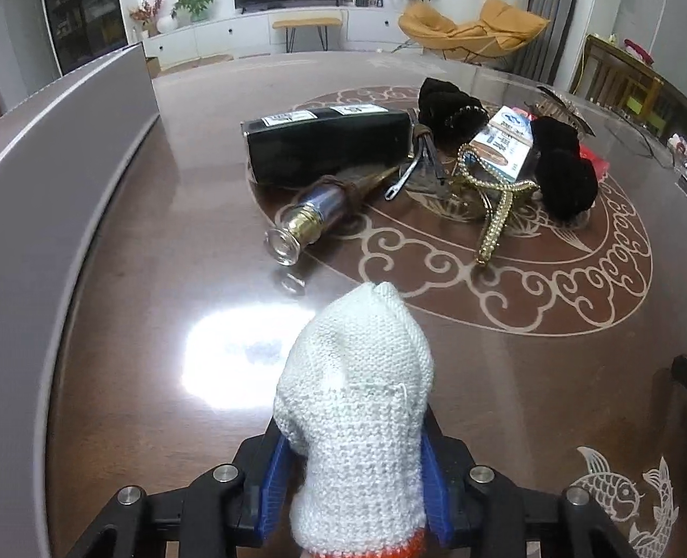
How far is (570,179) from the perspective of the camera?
0.635 ft

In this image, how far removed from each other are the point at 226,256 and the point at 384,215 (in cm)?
9.6

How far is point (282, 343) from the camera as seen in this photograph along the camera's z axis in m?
0.148

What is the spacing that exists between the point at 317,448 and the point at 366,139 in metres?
0.176

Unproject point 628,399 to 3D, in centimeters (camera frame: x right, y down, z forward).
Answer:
(16.3, 6.1, 12.9)

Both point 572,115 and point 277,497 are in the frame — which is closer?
point 277,497

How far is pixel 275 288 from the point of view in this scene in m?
0.167

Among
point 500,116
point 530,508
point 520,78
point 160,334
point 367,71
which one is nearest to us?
point 530,508

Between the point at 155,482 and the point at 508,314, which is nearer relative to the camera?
the point at 155,482

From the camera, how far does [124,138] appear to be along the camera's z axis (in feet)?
0.730

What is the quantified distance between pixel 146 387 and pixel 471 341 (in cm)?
15.8

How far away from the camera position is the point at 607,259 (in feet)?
0.635

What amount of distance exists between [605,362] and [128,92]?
1.325 feet

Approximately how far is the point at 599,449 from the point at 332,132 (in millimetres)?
229

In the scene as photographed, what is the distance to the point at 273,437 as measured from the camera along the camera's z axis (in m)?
0.091

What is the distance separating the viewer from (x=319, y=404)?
0.088 metres

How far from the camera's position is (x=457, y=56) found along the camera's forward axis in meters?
1.618

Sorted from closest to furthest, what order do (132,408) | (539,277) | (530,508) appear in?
(530,508), (132,408), (539,277)

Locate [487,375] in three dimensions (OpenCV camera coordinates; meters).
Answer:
(0.067, 0.044, 0.141)

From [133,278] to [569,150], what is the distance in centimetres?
32.0

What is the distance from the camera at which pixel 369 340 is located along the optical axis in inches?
3.94

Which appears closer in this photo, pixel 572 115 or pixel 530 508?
pixel 530 508

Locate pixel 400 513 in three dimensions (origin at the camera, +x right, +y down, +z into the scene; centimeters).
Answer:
(1.4, 5.7, 6.6)
